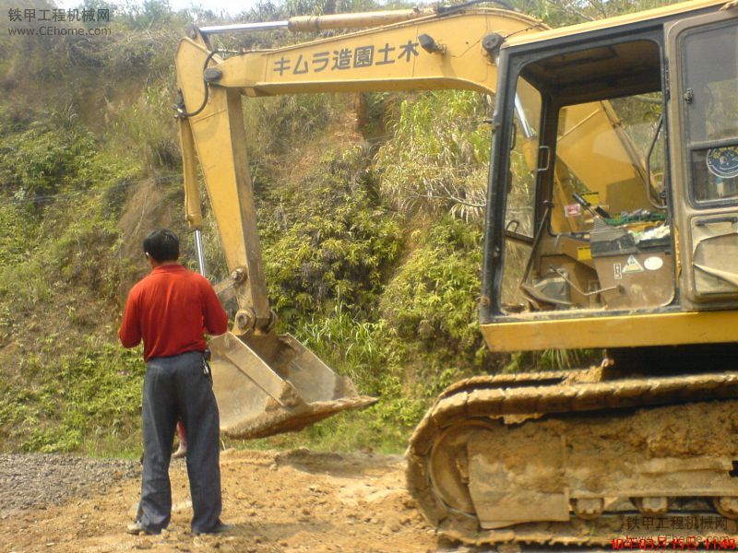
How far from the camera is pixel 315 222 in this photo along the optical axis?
1095 centimetres

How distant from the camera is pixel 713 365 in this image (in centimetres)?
461

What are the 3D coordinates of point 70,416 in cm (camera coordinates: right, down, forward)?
(-364, 171, 1013)

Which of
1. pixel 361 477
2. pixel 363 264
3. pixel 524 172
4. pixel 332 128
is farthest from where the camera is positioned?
pixel 332 128

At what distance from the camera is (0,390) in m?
10.6

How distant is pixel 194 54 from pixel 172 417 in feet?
10.8

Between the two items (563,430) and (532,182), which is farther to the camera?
(532,182)

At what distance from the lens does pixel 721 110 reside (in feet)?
13.5

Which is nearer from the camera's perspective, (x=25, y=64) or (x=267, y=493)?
(x=267, y=493)

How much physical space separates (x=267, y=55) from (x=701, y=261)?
3.73m

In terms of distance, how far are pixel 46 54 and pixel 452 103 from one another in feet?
29.5

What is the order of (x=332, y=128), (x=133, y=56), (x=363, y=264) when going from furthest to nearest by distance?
(x=133, y=56)
(x=332, y=128)
(x=363, y=264)

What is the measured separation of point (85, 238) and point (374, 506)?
8.38 metres

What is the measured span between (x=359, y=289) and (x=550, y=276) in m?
5.55

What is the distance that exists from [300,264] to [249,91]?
416cm

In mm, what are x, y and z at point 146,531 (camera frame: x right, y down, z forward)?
(-1236, 1415, 4605)

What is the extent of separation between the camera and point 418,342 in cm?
929

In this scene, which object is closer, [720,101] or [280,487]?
[720,101]

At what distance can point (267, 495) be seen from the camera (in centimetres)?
572

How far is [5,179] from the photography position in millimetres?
13781

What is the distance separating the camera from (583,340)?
434cm

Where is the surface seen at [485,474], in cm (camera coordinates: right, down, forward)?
(64, 108, 455)

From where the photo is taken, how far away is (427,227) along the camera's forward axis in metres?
10.4
